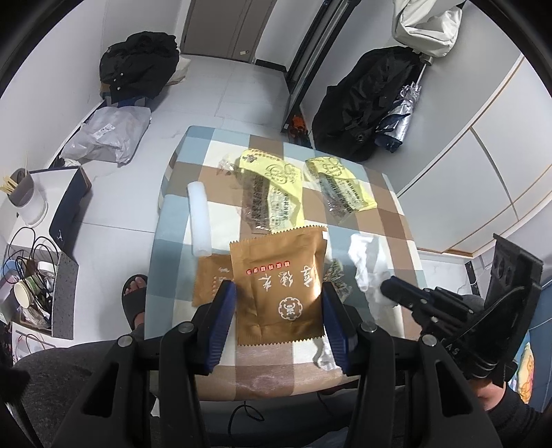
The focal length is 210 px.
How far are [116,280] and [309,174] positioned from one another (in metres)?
0.604

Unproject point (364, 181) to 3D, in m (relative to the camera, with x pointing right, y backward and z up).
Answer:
(0.178, -0.392, 0.109)

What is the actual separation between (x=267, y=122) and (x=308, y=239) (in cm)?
121.4

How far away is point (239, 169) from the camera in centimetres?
26.9

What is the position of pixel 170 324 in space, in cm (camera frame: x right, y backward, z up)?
(-9.8, -17.1, -8.4)

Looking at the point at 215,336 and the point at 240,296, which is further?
the point at 240,296

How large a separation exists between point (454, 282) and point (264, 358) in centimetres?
158.9

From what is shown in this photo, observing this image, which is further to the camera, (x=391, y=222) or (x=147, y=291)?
(x=391, y=222)

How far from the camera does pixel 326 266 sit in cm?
26.5

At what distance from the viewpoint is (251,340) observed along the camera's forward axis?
105 mm

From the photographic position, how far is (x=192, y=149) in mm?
281

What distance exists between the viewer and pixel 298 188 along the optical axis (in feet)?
0.953

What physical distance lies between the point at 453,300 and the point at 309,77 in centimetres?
102.2

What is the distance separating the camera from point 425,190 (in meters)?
0.487

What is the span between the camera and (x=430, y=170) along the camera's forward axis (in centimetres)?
41.6

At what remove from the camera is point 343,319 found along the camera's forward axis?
82 mm

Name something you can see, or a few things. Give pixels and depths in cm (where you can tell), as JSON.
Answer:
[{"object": "tissue", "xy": [366, 257]}, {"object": "white foam roll", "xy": [199, 221], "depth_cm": 22.1}, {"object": "flat brown packet", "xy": [276, 254], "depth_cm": 11.7}, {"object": "checked tablecloth", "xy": [390, 213], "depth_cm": 37.3}, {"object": "grey bag", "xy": [107, 133], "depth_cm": 56.8}, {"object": "black bag", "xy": [362, 103], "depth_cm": 44.7}]

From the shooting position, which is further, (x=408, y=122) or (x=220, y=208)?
(x=408, y=122)
